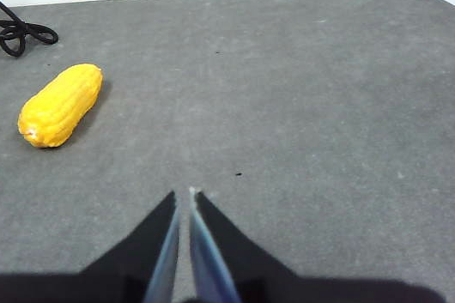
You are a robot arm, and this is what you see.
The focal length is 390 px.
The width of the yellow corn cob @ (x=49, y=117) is 45 mm.
